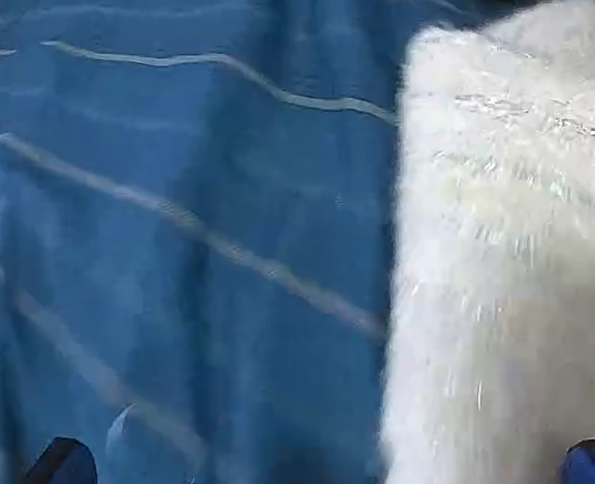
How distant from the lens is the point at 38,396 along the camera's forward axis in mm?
177

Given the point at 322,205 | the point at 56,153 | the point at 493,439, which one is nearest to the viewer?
the point at 493,439

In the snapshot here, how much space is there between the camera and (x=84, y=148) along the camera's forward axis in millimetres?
215

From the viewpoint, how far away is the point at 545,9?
0.15 metres

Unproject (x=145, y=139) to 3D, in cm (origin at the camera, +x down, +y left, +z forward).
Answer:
(-3.8, 5.7, 20.2)

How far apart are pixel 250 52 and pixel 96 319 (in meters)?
0.11

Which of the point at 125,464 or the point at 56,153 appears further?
the point at 56,153

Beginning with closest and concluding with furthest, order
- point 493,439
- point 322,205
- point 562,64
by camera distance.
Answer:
point 493,439 < point 562,64 < point 322,205

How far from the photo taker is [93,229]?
0.639 feet

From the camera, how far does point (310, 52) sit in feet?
0.63

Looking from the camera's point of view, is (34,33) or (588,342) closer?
(588,342)

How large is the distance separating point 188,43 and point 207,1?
0.92 inches

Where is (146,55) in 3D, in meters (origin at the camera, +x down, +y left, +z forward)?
(-0.079, 0.064, 0.225)

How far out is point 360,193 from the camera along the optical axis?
16.6cm

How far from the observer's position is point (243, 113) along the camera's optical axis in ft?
0.62

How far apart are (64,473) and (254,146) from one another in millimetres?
121

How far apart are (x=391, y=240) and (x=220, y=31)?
11.4cm

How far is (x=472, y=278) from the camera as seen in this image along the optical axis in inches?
4.88

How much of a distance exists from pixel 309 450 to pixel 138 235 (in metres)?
0.09

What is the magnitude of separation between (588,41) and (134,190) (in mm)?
155

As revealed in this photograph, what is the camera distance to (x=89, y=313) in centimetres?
18.0

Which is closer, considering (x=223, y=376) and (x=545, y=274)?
(x=545, y=274)

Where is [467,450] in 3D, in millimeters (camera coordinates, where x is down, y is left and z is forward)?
(43, -36, 109)
